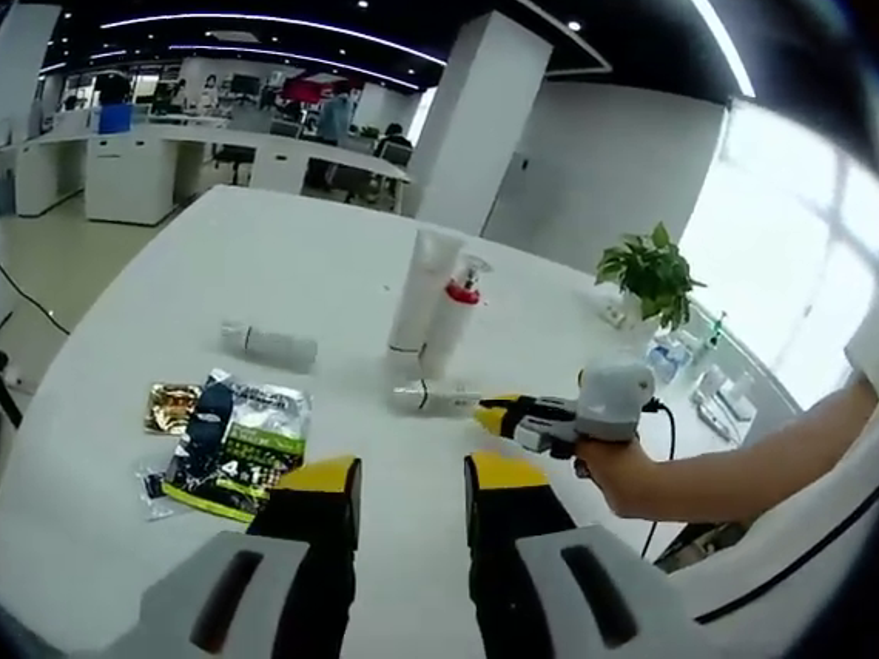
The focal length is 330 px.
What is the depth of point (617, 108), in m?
2.139
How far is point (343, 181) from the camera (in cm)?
325.0
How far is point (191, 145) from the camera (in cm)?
228.0
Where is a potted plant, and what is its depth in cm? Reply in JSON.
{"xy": [648, 269], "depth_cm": 79.7}
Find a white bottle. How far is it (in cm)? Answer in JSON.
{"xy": [457, 304], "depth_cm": 37.4}
